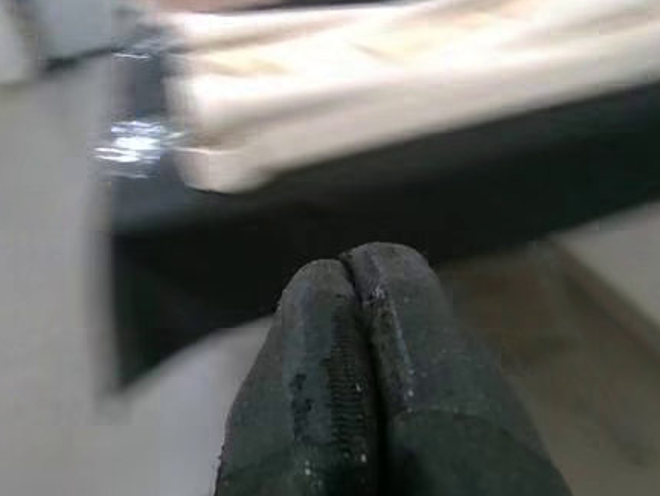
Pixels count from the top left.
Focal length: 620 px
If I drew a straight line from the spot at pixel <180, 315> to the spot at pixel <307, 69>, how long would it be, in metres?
0.333
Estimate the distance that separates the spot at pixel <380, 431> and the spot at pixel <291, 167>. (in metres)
0.412
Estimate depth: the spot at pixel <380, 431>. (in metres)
0.064
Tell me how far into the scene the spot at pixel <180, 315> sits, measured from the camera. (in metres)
0.445
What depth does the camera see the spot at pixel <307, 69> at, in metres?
0.660
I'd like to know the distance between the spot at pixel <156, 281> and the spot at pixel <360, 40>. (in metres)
0.394
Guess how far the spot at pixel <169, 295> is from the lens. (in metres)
0.438
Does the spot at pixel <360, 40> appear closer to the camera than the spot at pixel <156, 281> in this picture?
no
